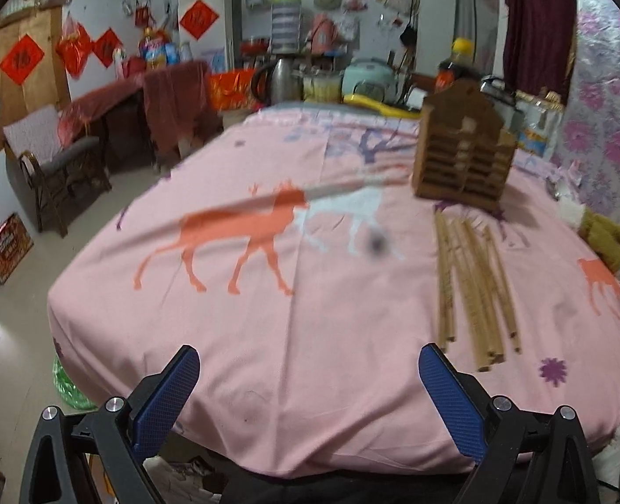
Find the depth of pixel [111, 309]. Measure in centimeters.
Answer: Around 21.4 cm
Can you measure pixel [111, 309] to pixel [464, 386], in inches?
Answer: Around 11.5 in
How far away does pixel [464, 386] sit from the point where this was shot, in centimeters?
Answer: Around 7.2 cm
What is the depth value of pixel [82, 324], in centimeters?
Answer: Around 19.9 cm
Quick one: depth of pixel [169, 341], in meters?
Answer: Around 0.195 m
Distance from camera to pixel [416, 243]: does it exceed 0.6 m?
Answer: No
